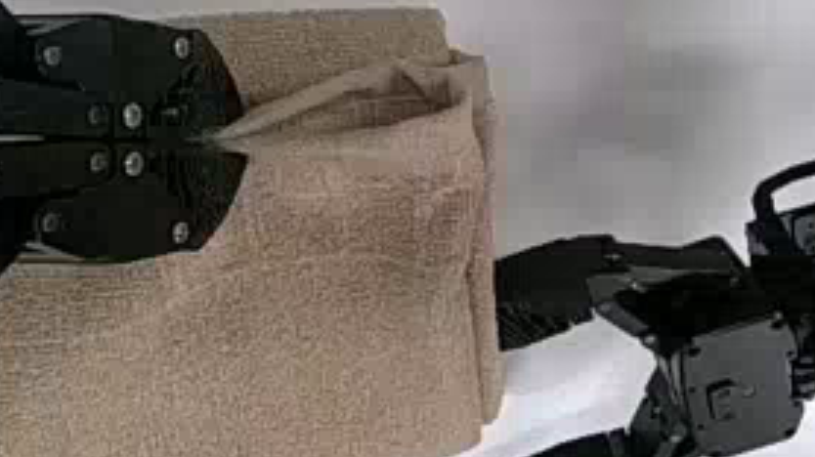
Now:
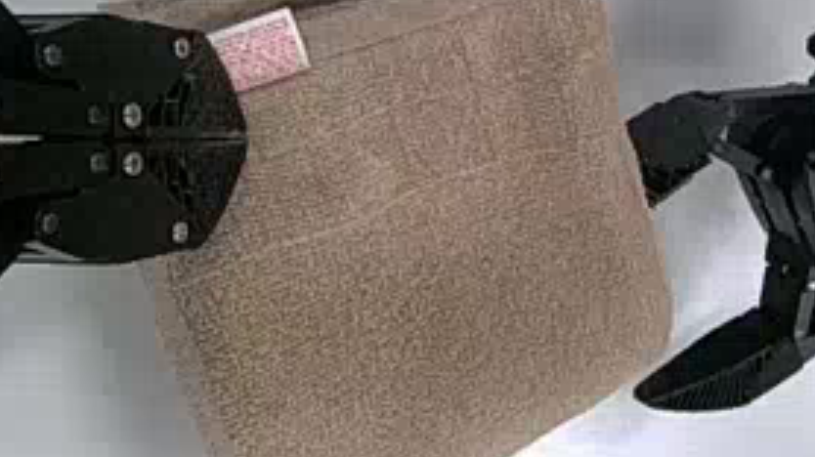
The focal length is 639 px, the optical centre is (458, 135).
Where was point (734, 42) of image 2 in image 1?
[703, 144]
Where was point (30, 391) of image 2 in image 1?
out of view
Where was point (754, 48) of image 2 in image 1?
[725, 155]
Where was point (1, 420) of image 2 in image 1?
out of view
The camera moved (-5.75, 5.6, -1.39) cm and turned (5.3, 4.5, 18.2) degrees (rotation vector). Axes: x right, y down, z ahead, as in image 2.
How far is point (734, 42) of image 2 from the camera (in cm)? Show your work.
Match in image 1: (703, 144)
Lens distortion: small
Without the rotation = (703, 144) rotated by (-5.3, -4.5, -18.2) degrees = (648, 134)
Shift in y = 134 - 42 = 92 px
Pixels from centre = 134 - 135 = -1 px
Depth = (focal length * move down - pixels from centre * move ahead) / shift = (639 * 5.6 - (-1) * (-1.39)) / 92 = (3578.4 - 1.39) / 92 = 3577.01 / 92 = 38.9 cm
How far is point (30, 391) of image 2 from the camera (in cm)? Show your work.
Match in image 1: out of view, so can't triangulate
Estimated depth ~ 19.6 cm
